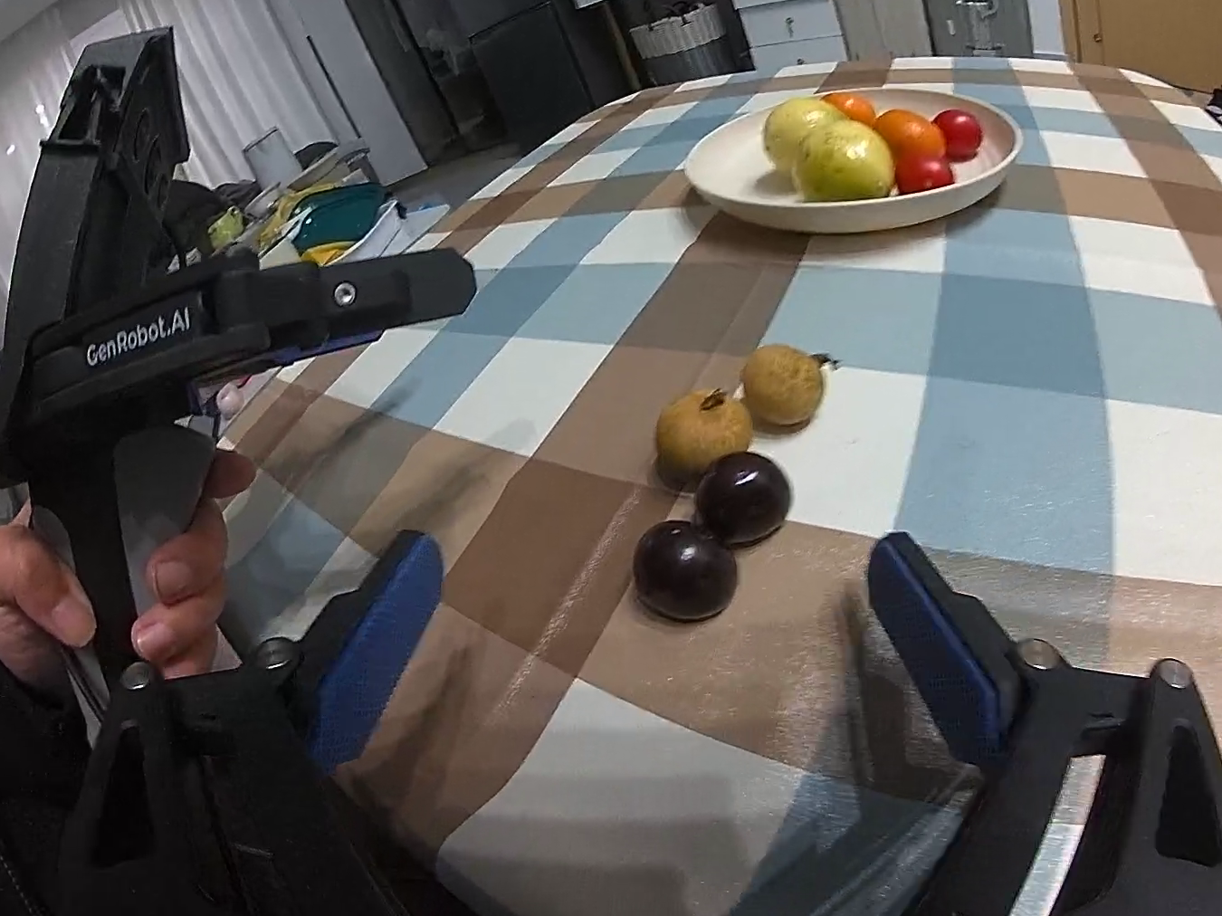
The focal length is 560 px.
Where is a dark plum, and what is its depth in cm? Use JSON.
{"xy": [685, 577], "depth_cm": 14.5}
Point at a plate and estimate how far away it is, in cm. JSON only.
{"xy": [726, 168], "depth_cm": 36.6}
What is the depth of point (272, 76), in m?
2.927
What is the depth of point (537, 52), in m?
2.492
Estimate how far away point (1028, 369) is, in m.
0.178
